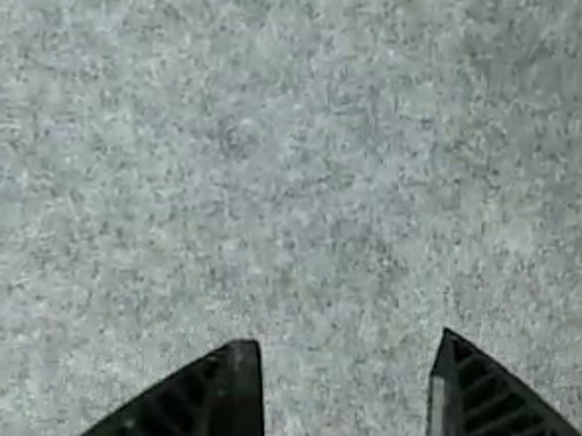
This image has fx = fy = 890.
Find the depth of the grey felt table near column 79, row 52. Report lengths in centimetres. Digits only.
22.6

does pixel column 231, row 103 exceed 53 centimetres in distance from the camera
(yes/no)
no

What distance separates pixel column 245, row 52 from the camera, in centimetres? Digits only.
22.5

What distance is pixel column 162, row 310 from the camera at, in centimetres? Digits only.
23.3

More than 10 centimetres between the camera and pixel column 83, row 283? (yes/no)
yes

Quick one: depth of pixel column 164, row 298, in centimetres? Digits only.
23.3

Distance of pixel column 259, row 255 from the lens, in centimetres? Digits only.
23.1

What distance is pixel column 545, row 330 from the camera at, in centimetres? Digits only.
23.0

